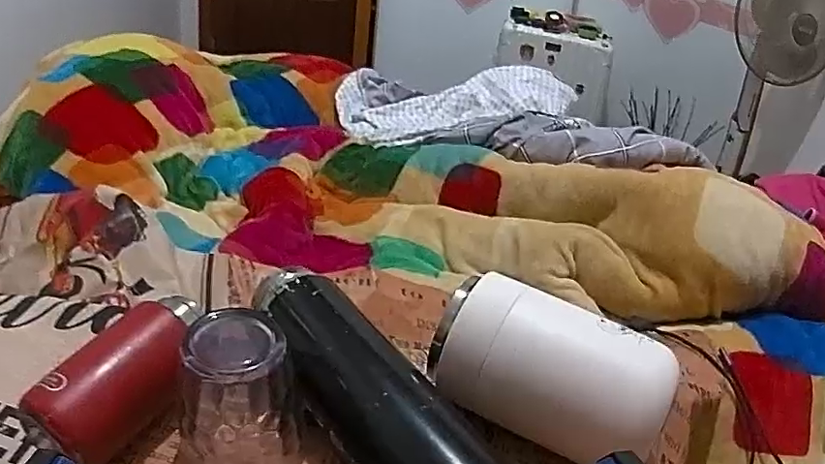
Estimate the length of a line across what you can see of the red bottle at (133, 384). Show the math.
Real size ~ 5.8 cm
Edges: (93, 339), (160, 414)
Size in pixels = sqrt((160 - 93)**2 + (414 - 339)**2) = 101 px
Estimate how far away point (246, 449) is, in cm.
30.1
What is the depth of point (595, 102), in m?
1.674
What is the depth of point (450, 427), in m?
0.282
